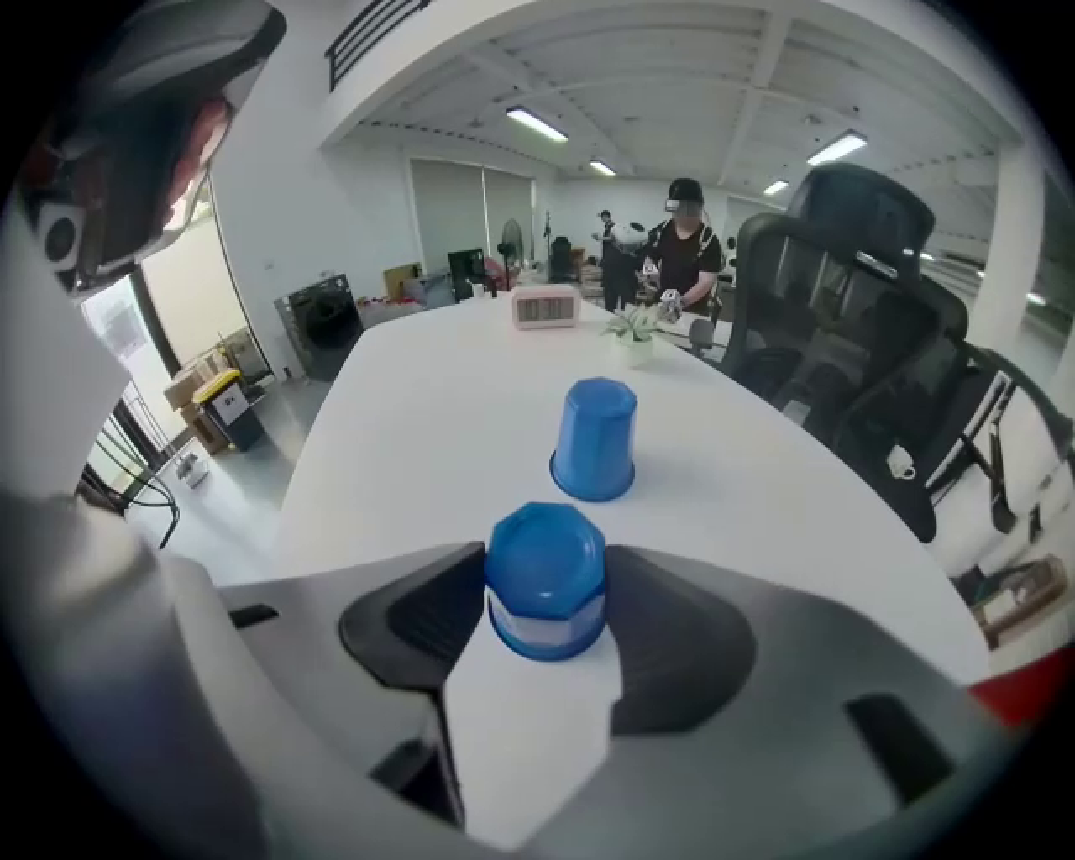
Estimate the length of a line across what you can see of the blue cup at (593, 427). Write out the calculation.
Real span ≈ 9.2 cm
Endpoints: (592, 501), (595, 378)
Apparent span = √((595 - 592)² + (501 - 378)²) = 123 px
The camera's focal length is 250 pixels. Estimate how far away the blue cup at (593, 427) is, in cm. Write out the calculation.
Distance = focal length × real span / apparent span = 250 × 9.2 / 123 = 18.7 cm
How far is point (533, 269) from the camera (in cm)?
533.9
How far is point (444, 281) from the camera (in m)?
3.079
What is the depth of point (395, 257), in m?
2.812
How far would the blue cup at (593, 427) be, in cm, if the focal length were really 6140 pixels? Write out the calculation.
Distance = focal length × real span / apparent span = 6140 × 9.2 / 123 = 459.3 cm
